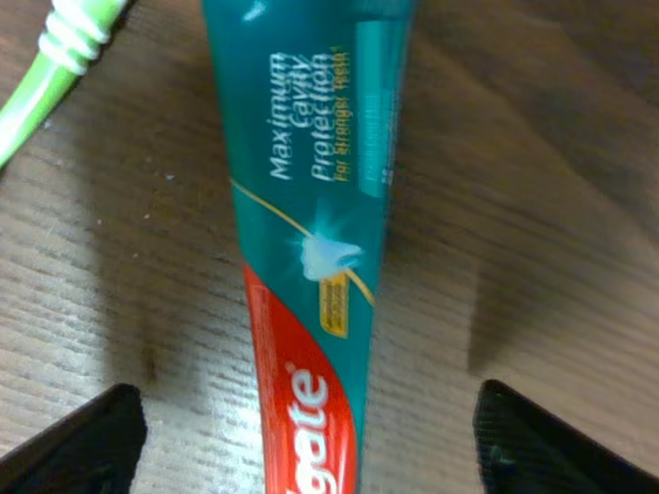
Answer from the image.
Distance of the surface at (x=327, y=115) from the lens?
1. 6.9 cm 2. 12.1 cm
1

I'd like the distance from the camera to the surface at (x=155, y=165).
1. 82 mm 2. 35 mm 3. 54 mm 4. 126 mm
1

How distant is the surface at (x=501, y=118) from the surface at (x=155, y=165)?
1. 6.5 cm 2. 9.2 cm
1

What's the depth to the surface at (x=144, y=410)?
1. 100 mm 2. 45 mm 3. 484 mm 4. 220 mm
1

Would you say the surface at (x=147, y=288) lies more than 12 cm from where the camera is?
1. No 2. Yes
1

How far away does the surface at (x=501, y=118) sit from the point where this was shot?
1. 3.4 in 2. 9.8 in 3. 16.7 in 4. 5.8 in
1

